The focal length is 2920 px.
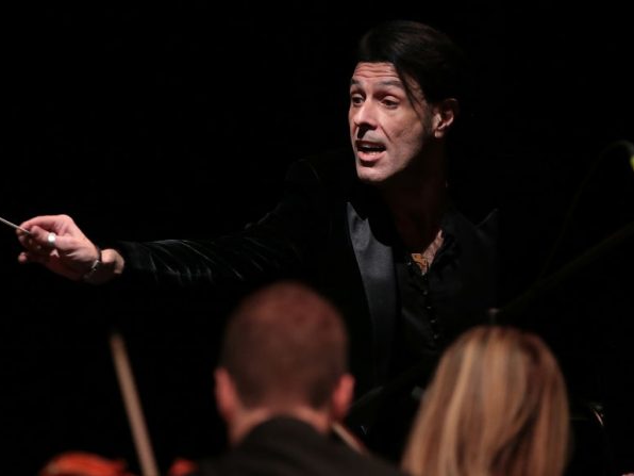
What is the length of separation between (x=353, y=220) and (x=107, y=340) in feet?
3.82

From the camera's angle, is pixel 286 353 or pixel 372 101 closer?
pixel 286 353

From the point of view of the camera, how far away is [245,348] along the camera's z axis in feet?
14.8

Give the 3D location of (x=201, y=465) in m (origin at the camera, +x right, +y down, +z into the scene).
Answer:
(-0.17, 0.33, 4.22)

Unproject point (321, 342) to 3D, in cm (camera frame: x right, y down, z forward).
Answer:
(1, 16, 457)

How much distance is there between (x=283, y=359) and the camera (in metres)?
4.45

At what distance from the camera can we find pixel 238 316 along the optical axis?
4.63 metres

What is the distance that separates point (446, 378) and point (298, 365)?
851 millimetres

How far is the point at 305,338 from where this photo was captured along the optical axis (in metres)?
4.54

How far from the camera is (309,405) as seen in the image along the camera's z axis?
4.46m

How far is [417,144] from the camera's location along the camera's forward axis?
801 centimetres

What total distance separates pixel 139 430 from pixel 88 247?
9.82 ft

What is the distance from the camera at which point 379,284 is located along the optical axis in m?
7.98

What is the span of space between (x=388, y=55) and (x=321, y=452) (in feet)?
12.7

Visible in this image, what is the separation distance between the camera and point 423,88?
26.4ft

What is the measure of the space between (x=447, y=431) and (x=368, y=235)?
9.82 feet

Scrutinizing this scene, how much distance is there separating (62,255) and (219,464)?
125 inches

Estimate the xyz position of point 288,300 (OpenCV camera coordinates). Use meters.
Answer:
(-0.04, 0.10, 4.63)

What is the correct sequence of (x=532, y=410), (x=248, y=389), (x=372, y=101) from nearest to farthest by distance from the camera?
(x=248, y=389) → (x=532, y=410) → (x=372, y=101)

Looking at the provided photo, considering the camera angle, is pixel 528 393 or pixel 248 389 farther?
pixel 528 393

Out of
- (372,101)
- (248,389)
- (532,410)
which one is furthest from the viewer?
(372,101)

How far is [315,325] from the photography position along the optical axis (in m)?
4.59

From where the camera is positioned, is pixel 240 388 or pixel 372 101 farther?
pixel 372 101
